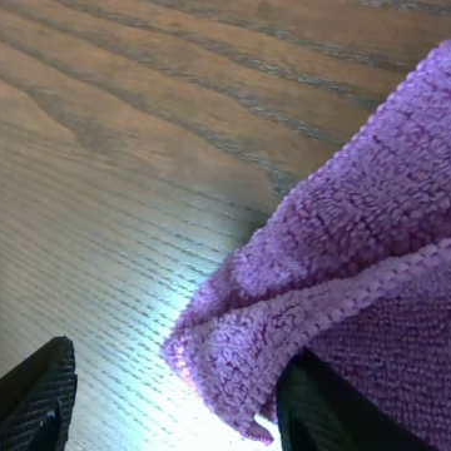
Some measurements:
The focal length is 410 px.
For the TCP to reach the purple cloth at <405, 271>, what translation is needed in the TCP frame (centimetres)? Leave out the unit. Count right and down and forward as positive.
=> (4.7, -2.8, -0.1)
